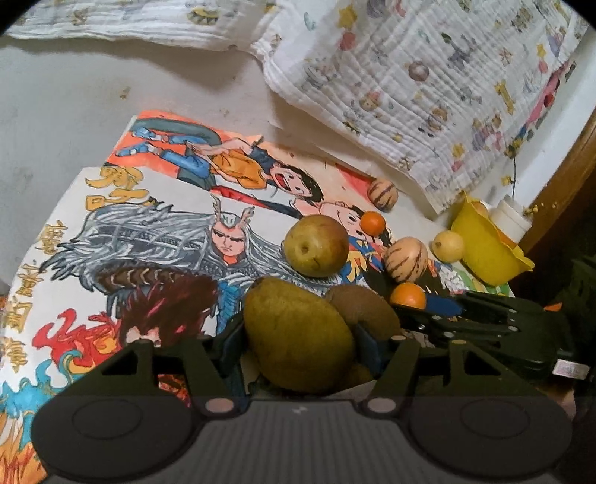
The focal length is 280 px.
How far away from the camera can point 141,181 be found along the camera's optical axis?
20.1 cm

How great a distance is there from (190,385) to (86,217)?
0.156 meters

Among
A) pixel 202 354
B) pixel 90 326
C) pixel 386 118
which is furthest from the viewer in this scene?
pixel 386 118

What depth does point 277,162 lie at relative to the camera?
372mm

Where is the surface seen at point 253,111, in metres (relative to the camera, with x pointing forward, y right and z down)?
(0.339, -0.067, -0.203)

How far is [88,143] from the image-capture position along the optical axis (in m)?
0.295

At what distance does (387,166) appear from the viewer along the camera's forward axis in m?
0.428

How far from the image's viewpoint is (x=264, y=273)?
21.4 centimetres

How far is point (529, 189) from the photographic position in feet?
1.616

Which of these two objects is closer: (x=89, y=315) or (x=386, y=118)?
(x=89, y=315)

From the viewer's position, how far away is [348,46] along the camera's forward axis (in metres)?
0.246

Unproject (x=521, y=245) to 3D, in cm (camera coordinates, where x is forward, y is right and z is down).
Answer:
(50.6, 52.5, -3.1)

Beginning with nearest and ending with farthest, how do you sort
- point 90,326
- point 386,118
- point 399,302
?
point 90,326, point 399,302, point 386,118

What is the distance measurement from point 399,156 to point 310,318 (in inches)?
14.42

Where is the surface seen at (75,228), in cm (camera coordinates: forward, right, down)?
(13.7, -15.1, -2.0)

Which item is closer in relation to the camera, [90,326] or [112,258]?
[90,326]

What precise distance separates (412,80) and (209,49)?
0.900 ft

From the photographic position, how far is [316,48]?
230 mm

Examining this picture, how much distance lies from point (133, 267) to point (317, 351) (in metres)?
0.122

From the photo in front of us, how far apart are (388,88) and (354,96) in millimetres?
55

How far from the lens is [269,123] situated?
0.356 m

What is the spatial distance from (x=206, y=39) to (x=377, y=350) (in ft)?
1.097

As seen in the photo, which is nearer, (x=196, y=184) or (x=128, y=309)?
(x=128, y=309)
